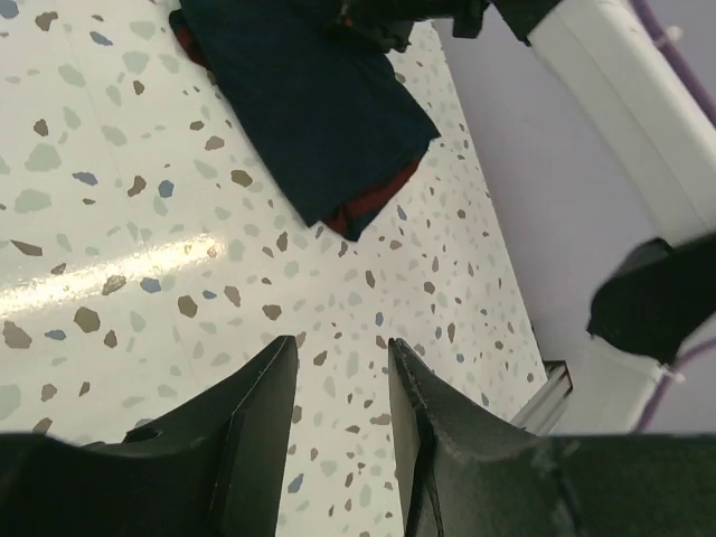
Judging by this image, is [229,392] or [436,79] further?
[436,79]

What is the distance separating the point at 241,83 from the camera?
41.4 cm

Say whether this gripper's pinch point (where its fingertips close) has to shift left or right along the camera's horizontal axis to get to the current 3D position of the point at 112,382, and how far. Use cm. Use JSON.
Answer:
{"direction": "left", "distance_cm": 17.4}

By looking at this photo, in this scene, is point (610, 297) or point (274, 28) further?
point (274, 28)

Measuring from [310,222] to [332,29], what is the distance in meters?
0.196

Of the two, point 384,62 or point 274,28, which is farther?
point 384,62

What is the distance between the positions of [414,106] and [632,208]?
1.081 feet

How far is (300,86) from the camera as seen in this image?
0.455m

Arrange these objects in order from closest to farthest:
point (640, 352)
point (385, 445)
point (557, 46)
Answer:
point (557, 46) < point (640, 352) < point (385, 445)

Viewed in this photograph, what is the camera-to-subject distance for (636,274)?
0.296 m

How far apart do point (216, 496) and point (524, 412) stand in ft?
2.149

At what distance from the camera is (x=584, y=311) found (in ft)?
2.237

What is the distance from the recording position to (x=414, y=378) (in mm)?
103

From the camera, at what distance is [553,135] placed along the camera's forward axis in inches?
24.82

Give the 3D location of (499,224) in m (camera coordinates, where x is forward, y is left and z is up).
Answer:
(0.730, -0.225, 0.080)

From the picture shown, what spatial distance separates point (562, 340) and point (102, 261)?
671mm

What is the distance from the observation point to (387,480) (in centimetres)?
45.9

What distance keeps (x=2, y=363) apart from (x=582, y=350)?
2.391 ft

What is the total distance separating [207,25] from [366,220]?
0.800ft

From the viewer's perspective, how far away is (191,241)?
1.201 ft

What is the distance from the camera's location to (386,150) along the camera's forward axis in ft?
1.707

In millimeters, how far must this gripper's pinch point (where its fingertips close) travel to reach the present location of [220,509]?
84

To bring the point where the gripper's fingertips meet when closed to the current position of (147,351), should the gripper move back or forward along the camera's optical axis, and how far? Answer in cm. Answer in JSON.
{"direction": "forward", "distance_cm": 18.1}

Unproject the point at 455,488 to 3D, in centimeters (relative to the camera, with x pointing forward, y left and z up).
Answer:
(4.7, -1.0, -2.4)

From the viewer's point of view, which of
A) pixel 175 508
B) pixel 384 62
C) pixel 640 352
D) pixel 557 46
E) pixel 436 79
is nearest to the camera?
pixel 175 508

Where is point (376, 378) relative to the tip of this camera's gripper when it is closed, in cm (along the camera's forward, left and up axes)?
(32.3, -2.0, -9.1)

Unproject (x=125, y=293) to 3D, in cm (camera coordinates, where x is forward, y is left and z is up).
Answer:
(32.7, 18.1, -1.6)
